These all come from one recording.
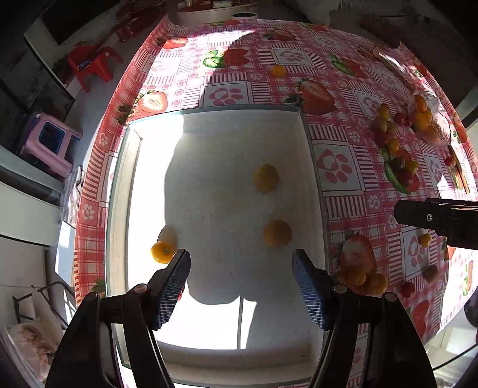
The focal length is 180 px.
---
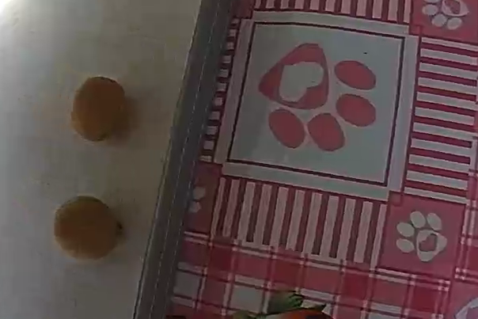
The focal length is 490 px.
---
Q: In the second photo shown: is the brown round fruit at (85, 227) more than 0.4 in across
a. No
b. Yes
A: b
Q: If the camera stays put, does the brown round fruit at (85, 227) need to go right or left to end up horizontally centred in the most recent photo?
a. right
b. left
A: a
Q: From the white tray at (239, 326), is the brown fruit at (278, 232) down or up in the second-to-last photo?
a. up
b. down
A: a
